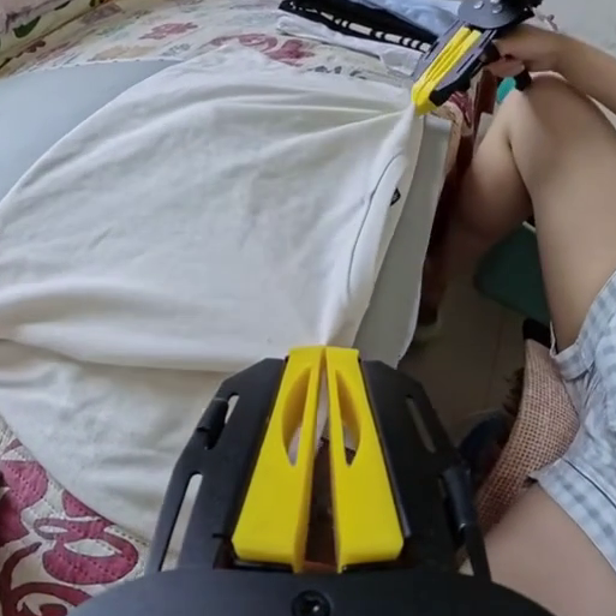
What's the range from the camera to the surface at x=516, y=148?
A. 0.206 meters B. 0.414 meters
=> B.
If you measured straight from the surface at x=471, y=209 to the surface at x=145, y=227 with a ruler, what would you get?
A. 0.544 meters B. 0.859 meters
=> A.
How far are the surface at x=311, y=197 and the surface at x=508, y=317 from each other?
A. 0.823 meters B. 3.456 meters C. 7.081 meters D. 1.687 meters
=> A.
